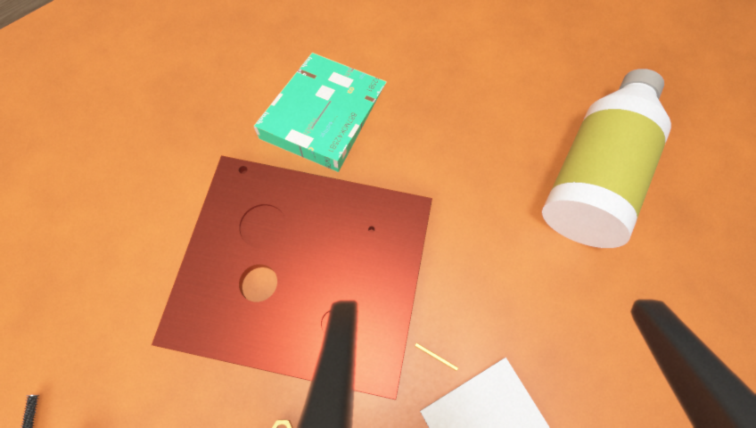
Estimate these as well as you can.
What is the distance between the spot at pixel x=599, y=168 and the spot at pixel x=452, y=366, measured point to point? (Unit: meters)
about 0.168 m
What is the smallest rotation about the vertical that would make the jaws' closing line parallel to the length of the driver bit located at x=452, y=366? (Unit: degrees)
about 30°
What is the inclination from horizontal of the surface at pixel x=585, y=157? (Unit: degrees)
about 48°
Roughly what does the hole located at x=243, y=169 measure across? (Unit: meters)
about 0.007 m
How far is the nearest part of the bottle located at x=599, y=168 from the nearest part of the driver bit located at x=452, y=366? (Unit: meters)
about 0.128 m
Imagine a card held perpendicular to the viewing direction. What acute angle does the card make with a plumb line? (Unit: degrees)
about 70°
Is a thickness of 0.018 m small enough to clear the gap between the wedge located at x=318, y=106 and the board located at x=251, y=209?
no
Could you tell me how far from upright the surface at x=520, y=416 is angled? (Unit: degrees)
about 90°
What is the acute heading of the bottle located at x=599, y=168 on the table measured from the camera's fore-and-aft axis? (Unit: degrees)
about 25°
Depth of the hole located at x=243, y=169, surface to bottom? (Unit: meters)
about 0.009 m
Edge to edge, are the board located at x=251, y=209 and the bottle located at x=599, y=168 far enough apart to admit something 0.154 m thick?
no
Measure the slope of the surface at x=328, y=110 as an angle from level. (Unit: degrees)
about 12°
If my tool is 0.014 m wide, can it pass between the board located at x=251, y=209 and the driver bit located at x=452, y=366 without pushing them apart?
no
